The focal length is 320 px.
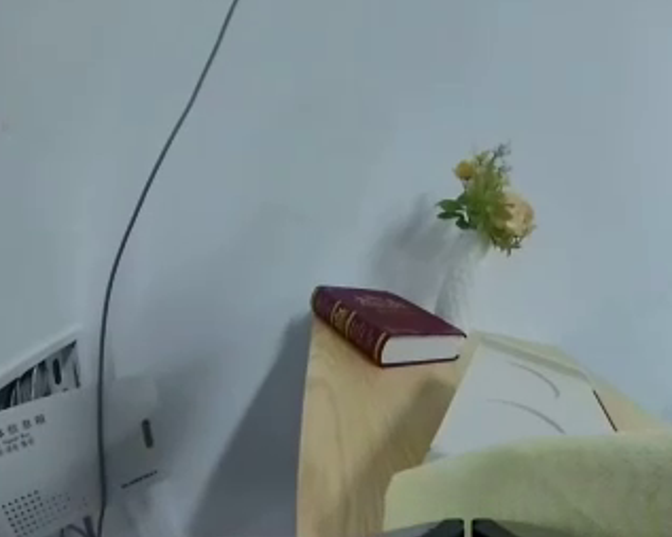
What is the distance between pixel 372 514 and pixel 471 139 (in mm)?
675

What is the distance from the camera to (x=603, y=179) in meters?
0.629

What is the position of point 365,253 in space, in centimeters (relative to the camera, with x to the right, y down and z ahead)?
(5.6, -2.9, 64.5)

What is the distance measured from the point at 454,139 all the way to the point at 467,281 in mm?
315

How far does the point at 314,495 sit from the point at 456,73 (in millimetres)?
740

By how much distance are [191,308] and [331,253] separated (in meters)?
0.285

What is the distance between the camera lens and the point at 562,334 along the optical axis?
2.187 ft

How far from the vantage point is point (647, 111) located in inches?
24.01

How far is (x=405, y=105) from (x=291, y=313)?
452 mm

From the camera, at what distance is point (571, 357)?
0.619m

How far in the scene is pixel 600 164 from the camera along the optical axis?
0.626 metres

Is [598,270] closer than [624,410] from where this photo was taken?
No

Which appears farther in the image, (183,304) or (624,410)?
(183,304)

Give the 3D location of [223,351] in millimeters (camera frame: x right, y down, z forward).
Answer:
(-228, 152, 655)

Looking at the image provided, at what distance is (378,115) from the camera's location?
0.622 metres

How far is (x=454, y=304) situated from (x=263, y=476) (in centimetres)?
59.4

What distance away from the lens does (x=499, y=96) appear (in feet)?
2.030

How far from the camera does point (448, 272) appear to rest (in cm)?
51.8

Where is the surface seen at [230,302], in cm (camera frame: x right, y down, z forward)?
(-20.2, 5.8, 64.6)

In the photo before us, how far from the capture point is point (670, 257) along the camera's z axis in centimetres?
64.8

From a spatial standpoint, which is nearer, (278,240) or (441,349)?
(441,349)
